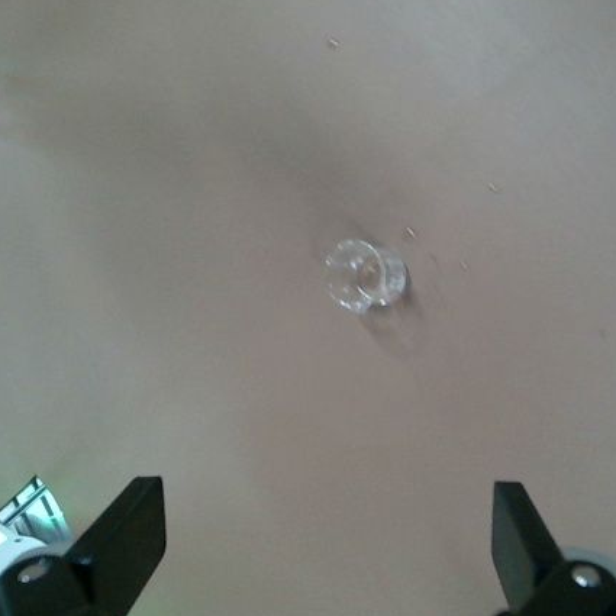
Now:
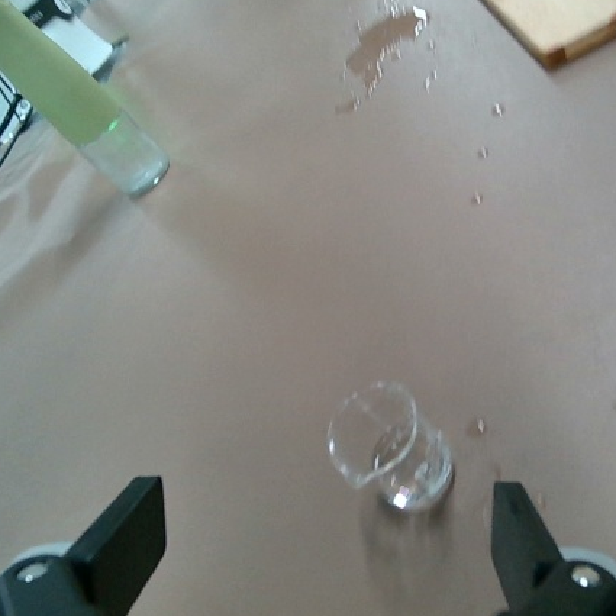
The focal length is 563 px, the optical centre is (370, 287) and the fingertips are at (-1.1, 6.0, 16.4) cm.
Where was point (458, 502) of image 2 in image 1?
[417, 285]
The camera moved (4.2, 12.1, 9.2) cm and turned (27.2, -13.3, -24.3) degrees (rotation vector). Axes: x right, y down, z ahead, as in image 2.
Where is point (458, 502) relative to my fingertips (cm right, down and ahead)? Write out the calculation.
In image 1: (417, 285)
Lens distortion: small
Without the rotation = (417, 285) rotated by (-27.2, 13.3, 24.3) degrees = (500, 630)
Shift in y = 630 − 502 = 128 px
Pixels from centre = 630 − 287 = 343 px
Depth = (focal length × move down − pixels from centre × move ahead) ÷ shift = (563 × 12.1 − 343 × 9.2) ÷ 128 = (6812.3 − 3155.6) ÷ 128 = 3656.7 ÷ 128 = 28.6 cm
Right of the camera = (x − centre x) × depth ÷ focal length = (458 − 370) × 28.6 ÷ 563 = 4.5 cm
Down from the camera = (y − centre y) × depth ÷ focal length = (502 − 287) × 28.6 ÷ 563 = 10.9 cm
Offset = (right, down, depth) − fingertips = (4.5, 10.9, 28.6) − (-1.1, 6.0, 16.4) = (5.6, 4.9, 12.2) cm
Between the fingers? no
